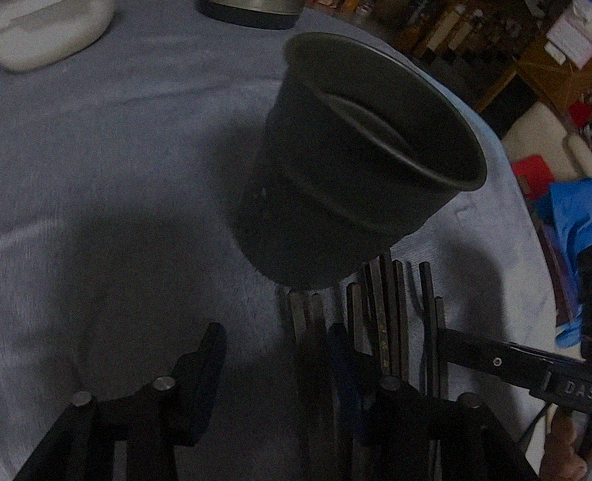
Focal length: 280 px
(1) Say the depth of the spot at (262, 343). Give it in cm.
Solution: 14 cm
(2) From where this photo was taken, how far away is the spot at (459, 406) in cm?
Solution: 7 cm
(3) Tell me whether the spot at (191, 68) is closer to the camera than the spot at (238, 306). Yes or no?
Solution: no
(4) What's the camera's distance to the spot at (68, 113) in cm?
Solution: 16 cm
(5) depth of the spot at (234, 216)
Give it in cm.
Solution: 17 cm
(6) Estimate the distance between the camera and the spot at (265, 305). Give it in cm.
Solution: 15 cm
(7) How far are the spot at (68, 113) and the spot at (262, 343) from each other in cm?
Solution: 24 cm
